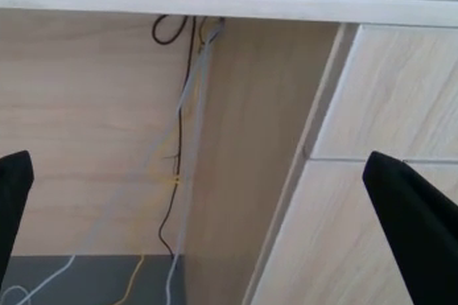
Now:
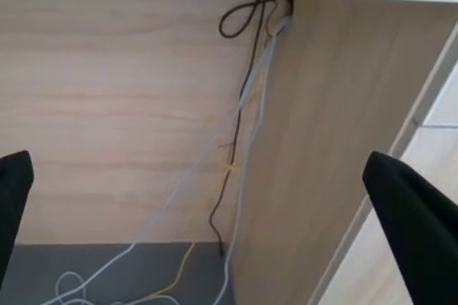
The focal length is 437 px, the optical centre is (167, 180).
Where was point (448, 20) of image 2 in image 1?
[328, 38]
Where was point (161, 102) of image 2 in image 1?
[97, 111]
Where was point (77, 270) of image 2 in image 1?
[23, 284]
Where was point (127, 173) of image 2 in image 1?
[69, 185]
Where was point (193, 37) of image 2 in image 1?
[124, 43]
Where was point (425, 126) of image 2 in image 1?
[314, 159]
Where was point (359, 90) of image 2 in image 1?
[266, 110]
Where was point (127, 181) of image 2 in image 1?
[70, 193]
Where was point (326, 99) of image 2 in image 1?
[244, 116]
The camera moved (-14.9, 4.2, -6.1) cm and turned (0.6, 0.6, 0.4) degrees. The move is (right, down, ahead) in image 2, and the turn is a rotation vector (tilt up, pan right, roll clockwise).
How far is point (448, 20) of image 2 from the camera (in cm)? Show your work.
In image 1: (328, 38)
Lens distortion: small
Without the rotation = (328, 38) rotated by (-0.6, -0.6, -0.4) degrees = (321, 42)
Parallax in x = 321 - 448 = -127 px
Pixels from centre = 321 - 167 = 154 px
Depth = (focal length * move right - pixels from centre * move ahead) / parallax = (437 * (-14.9) - 154 * (-6.1)) / (-127) = (-6511.3 - (-939.4)) / (-127) = -5571.9 / (-127) = 43.9 cm
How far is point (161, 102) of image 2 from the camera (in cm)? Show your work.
In image 1: (97, 111)
Lens distortion: small
Without the rotation = (97, 111) rotated by (-0.6, -0.6, -0.4) degrees = (92, 116)
Parallax in x = 92 - 161 = -69 px
Pixels from centre = 92 - 167 = -75 px
Depth = (focal length * move right - pixels from centre * move ahead) / parallax = (437 * (-14.9) - (-75) * (-6.1)) / (-69) = (-6511.3 - 457.5) / (-69) = -6968.8 / (-69) = 101.0 cm
